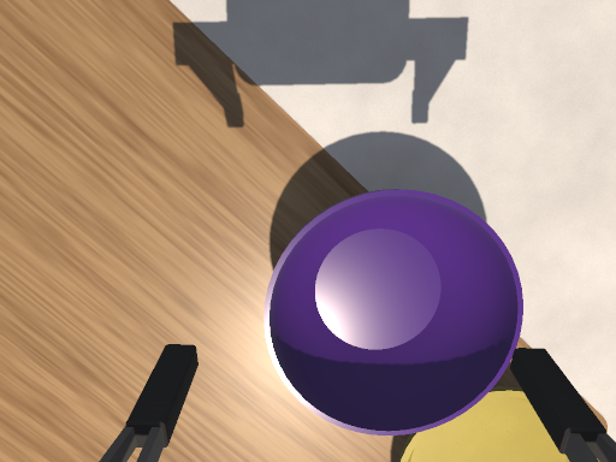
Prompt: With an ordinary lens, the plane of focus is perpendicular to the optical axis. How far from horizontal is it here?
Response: 11°

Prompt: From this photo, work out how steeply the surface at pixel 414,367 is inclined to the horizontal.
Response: 49°

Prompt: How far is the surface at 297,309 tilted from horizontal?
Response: 50°

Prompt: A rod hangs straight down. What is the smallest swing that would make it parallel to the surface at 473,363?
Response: 20°

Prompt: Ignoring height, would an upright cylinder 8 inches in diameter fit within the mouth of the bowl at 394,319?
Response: No

